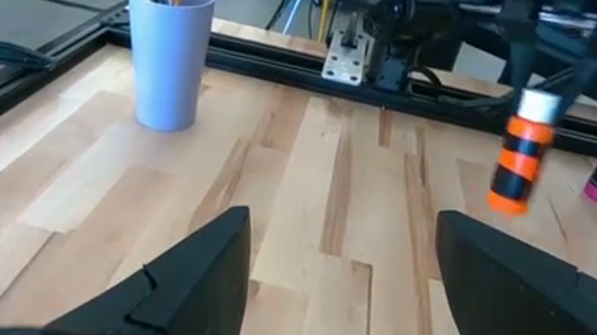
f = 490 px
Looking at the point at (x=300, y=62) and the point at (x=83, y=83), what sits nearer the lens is the point at (x=83, y=83).
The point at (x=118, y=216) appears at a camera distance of 377 millimeters.
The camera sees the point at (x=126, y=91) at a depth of 531 millimeters.
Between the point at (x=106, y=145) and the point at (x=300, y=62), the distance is 297 millimeters.
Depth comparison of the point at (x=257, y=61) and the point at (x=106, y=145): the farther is the point at (x=257, y=61).
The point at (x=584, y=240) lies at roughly 462 millimeters from the camera.
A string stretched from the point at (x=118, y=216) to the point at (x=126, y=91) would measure 202 millimeters.
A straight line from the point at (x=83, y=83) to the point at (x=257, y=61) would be 208 millimeters long.
